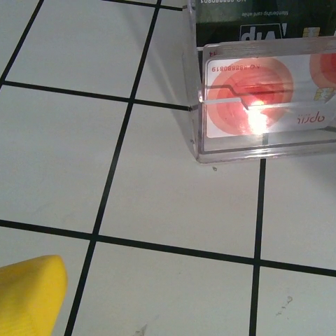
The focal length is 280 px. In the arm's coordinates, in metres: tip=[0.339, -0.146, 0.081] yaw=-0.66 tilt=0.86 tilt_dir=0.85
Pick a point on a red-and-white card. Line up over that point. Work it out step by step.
Red-and-white card: pixel (283, 92)
Where the gripper would land: (191, 276)
Gap right in the image ≈ 0.052 m
Gap up in the image ≈ 0.102 m
Image right, in the arm's axes = (cos(yaw), sin(yaw)) = (cos(-0.66), sin(-0.66)) = (0.790, -0.613)
Image up, in the arm's axes = (-sin(yaw), cos(yaw)) = (0.613, 0.790)
Move = gap right · image right + gap up · image up = 0.052 · (0.790, -0.613) + 0.102 · (0.613, 0.790) = (0.104, 0.049) m
New position = tip + move = (0.339, -0.146) + (0.104, 0.049) = (0.443, -0.097) m
Length of the move = √(0.104² + 0.049²) = 0.115 m
Lined up already (within 0.02 m)? 0.115 ≥ 0.02, so no
